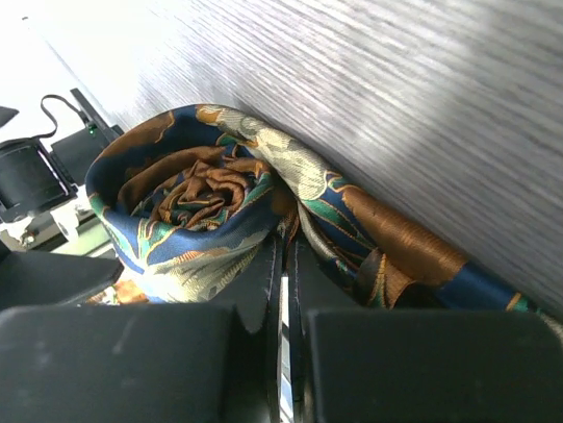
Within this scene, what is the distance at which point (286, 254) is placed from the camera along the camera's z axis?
0.13 m

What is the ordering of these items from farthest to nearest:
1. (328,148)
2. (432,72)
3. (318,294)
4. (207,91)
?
(207,91) → (328,148) → (318,294) → (432,72)

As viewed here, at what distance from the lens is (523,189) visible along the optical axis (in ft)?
0.22

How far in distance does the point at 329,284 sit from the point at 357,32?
0.182 feet

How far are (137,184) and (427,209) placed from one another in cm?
10.1

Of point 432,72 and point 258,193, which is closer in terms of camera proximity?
point 432,72

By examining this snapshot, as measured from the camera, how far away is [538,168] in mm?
64

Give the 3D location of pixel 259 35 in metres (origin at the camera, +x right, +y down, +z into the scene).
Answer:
(-0.006, -0.048, 0.110)

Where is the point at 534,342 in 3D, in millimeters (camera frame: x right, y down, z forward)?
(21, 11, 33)

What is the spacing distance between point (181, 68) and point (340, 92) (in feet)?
0.34

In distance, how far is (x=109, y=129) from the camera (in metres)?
0.49

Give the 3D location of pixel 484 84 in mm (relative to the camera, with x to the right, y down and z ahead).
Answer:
(33, -20, 63)

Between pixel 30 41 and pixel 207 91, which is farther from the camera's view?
pixel 30 41

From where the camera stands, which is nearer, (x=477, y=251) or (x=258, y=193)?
(x=477, y=251)

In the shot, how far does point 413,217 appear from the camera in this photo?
99 mm

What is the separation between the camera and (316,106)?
106 mm

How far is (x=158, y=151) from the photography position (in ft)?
0.50

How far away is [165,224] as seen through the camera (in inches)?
5.08

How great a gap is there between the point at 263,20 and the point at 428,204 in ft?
0.20

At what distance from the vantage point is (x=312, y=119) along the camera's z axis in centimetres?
11.2

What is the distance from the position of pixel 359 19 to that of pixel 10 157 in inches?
19.31

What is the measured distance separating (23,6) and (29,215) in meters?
0.29

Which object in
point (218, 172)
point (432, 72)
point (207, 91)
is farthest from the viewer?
point (207, 91)
